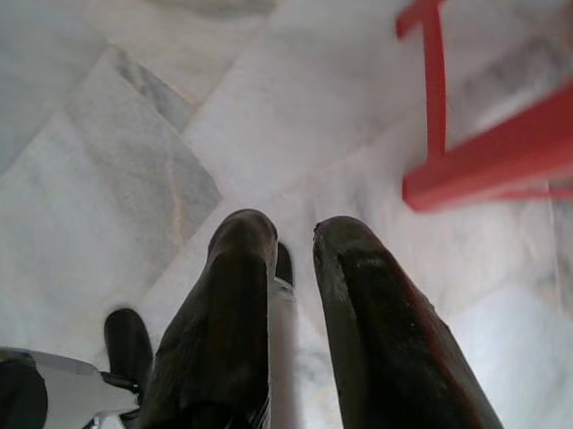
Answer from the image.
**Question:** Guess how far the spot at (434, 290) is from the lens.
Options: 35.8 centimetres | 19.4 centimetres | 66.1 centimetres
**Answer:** 66.1 centimetres

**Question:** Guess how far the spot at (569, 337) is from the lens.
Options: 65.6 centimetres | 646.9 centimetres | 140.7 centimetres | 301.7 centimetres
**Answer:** 65.6 centimetres

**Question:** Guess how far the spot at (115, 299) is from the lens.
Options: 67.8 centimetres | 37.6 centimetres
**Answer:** 67.8 centimetres

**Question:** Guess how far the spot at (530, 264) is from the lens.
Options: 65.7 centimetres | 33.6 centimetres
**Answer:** 65.7 centimetres

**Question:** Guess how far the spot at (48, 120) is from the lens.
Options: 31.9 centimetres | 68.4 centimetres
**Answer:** 68.4 centimetres

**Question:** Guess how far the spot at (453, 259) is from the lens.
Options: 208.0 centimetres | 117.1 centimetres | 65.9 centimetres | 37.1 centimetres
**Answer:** 65.9 centimetres

